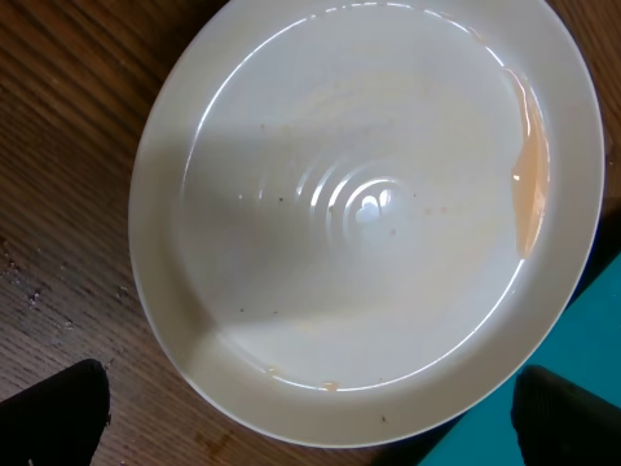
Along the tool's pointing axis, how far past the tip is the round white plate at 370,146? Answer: 9.6 centimeters
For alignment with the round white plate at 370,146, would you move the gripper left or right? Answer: right
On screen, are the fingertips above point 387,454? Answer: yes
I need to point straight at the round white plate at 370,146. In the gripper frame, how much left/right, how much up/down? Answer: right 2.4 centimeters, up 3.0 centimeters
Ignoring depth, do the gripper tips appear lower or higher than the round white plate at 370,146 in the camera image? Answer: lower
